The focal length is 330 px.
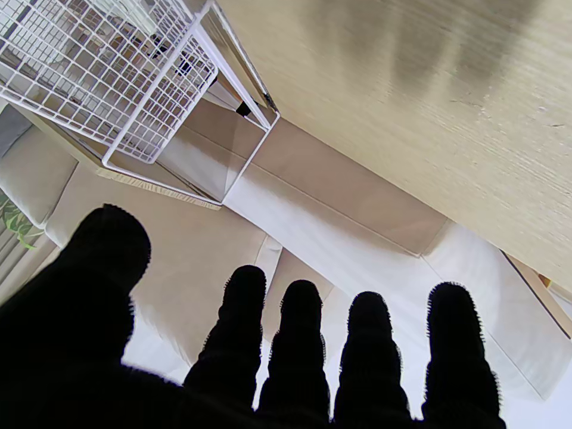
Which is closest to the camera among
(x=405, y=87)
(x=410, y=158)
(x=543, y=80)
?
(x=543, y=80)

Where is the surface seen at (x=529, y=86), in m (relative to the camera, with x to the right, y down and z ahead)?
(0.105, -0.056, 0.148)

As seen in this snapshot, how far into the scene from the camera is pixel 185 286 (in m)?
0.506

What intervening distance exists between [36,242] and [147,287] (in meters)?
0.202

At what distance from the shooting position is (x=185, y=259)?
515 mm

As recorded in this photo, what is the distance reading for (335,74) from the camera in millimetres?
246

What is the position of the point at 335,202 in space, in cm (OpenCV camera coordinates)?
(7.0, -1.7, 47.9)

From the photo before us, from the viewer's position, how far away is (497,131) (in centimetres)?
18.9

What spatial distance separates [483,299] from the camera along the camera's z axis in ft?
1.513

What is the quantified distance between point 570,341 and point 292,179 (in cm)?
42.7

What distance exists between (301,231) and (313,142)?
5.21 inches

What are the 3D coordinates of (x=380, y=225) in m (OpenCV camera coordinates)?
(0.131, 0.016, 0.465)

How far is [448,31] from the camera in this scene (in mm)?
148

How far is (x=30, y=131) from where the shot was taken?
1.969 ft

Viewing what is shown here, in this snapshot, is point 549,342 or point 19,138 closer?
point 549,342

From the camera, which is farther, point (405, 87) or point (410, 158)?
point (410, 158)

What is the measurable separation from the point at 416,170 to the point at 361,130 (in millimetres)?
63

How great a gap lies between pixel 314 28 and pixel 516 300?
17.60 inches

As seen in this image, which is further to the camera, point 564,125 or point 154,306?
point 154,306

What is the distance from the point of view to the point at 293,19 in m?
0.213

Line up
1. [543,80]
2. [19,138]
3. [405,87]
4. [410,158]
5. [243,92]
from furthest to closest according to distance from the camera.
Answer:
[19,138] > [243,92] > [410,158] > [405,87] > [543,80]

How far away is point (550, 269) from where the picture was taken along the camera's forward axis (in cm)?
31.6

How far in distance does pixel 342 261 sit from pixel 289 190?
0.423 feet
